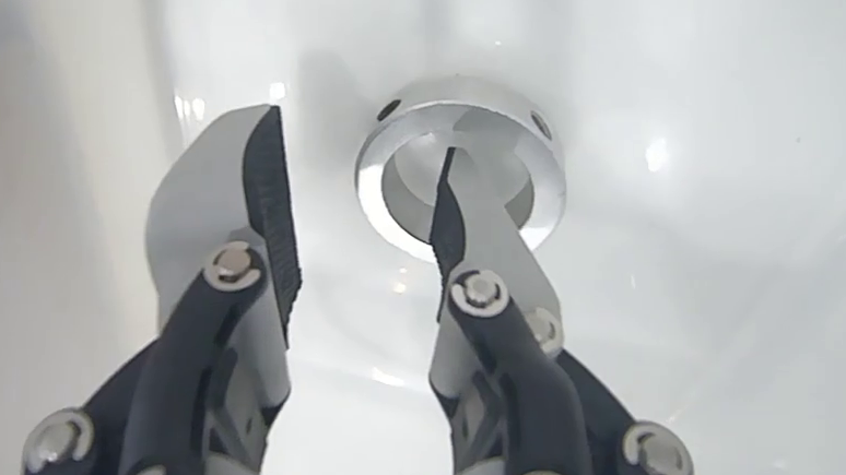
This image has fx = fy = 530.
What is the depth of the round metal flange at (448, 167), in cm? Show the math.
True size ≈ 5.0 cm
Endpoints: (357, 179), (561, 153)
Apparent size = √((561 - 357)² + (179 - 153)²) = 206 px
Distance = focal length × true size / apparent size = 530 × 5.0 / 206 = 12.9 cm
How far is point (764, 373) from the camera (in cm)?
14.8
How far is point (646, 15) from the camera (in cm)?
10.7
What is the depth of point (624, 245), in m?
0.139
